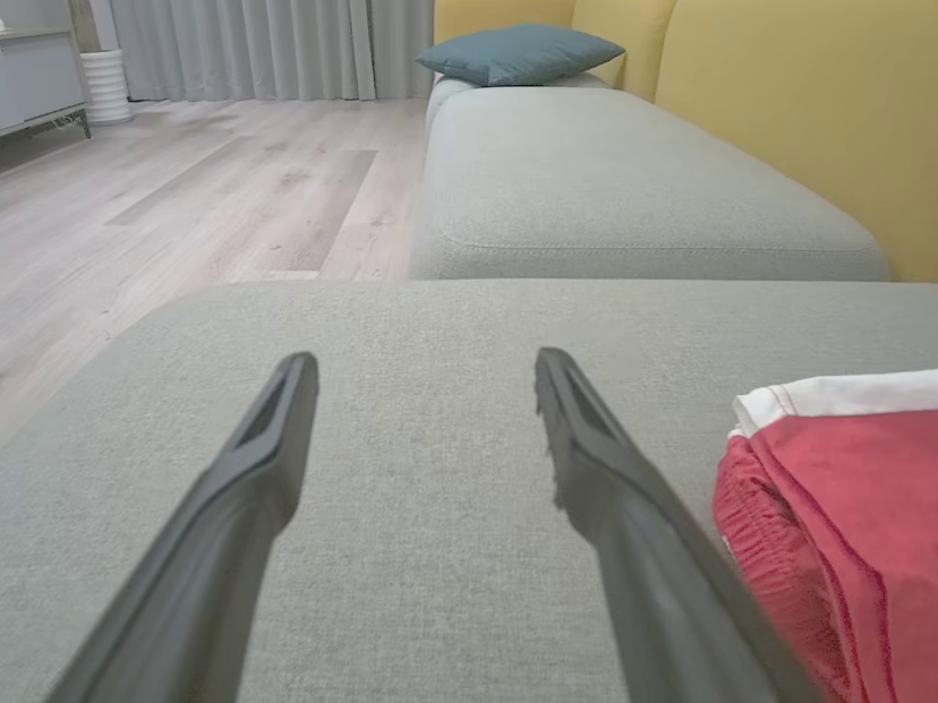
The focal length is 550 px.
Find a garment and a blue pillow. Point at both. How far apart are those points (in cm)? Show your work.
Garment: pixel (934, 512), depth ≈ 16.9 cm
Blue pillow: pixel (530, 53), depth ≈ 160.1 cm
Gap across the image ≈ 85.1 cm
Depth gap = 160.1 - 16.9 = 143.2 cm
Straight-line distance = √(gap across the image² + depth gap²) = √(85.1² + 143.2²) = 166.6 cm
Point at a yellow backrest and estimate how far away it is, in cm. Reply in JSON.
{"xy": [918, 65], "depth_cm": 63.7}
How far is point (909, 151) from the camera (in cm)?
64.7
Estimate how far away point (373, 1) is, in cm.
339.3
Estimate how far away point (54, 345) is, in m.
1.079
